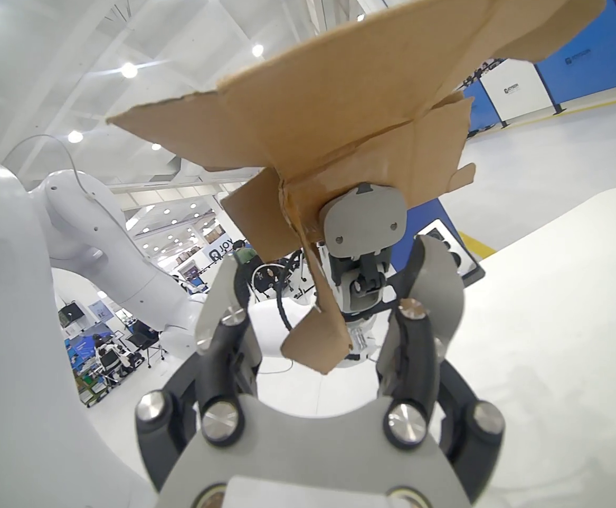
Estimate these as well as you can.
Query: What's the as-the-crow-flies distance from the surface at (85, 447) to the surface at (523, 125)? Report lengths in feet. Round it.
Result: 18
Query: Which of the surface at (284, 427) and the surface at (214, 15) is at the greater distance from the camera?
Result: surface at (214, 15)
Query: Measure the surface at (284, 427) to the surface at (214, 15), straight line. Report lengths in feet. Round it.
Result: 17
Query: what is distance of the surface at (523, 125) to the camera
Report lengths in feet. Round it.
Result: 13
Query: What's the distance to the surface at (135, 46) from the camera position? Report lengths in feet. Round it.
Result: 11
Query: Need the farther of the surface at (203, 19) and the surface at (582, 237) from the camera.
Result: surface at (203, 19)
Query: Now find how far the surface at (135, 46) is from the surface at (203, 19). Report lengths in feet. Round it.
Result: 4
